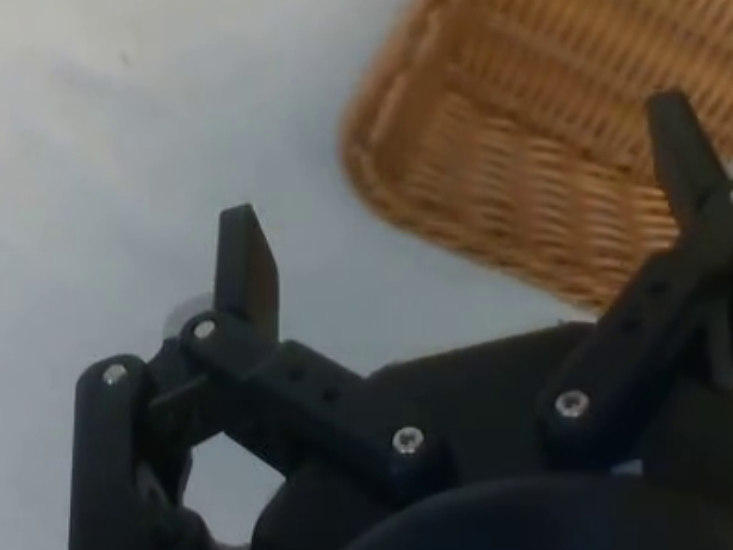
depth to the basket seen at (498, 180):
15.9 inches
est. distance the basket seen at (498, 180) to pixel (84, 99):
6.5 inches
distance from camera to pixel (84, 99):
17.4 inches
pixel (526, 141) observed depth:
16.4 inches
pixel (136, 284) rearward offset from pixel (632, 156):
3.0 inches
